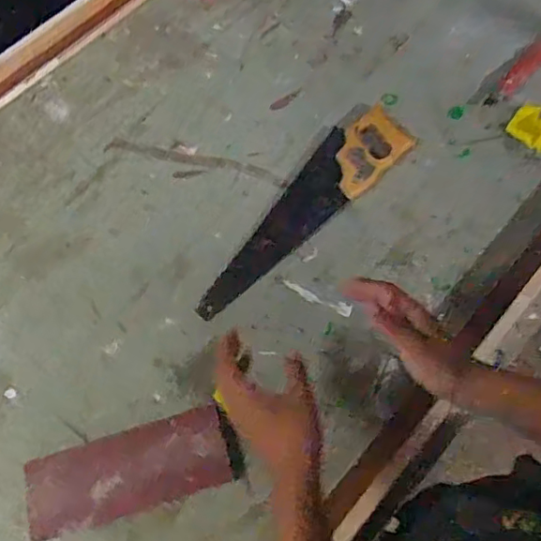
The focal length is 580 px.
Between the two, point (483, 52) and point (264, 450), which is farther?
point (483, 52)

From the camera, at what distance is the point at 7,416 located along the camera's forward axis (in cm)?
72.9

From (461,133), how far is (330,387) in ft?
1.485

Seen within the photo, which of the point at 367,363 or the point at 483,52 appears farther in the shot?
the point at 483,52

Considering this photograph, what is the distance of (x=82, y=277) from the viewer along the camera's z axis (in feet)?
2.701

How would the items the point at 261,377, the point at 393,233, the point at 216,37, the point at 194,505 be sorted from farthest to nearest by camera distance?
the point at 216,37
the point at 393,233
the point at 261,377
the point at 194,505

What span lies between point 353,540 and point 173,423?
0.807ft

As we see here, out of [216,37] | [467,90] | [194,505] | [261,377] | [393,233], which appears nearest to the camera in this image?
[194,505]

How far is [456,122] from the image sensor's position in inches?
35.31

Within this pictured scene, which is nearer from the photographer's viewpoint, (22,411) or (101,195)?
(22,411)

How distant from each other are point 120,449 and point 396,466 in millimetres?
323

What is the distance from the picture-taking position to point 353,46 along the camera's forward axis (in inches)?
39.65

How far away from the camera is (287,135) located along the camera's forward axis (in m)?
0.906

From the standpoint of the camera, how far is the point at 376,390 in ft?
2.348

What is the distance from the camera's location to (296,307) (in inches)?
30.46

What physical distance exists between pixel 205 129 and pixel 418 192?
1.148ft

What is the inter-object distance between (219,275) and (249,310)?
70 millimetres

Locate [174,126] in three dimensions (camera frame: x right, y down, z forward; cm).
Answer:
(-15.2, -23.0, 92.3)

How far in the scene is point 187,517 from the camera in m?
0.667

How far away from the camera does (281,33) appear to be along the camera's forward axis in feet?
3.330

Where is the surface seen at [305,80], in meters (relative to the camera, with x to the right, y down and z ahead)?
(0.060, -0.326, 0.988)

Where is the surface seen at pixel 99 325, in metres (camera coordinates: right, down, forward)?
(-0.232, 0.075, 0.785)

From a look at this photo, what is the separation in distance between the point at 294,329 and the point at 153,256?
233mm
